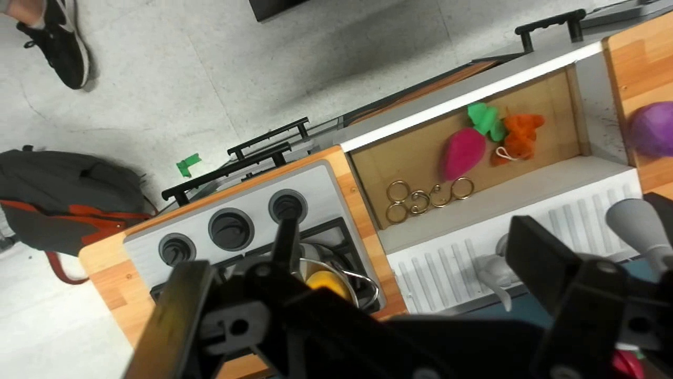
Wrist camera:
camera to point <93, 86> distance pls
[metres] Approx. 1.003 metres
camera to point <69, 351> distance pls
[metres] Approx. 1.231 metres
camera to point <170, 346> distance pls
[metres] Approx. 0.080 metres
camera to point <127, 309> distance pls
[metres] Approx. 0.547 metres
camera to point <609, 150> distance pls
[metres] Approx. 0.500 metres
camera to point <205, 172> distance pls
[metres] Approx. 1.063 metres
